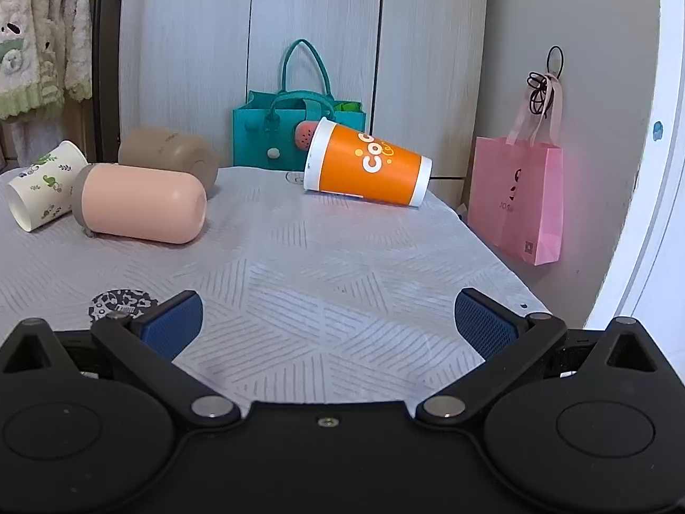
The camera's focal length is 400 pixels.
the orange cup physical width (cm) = 6.8
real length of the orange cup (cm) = 13.4
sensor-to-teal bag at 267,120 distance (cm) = 82.6
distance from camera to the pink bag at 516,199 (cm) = 83.1
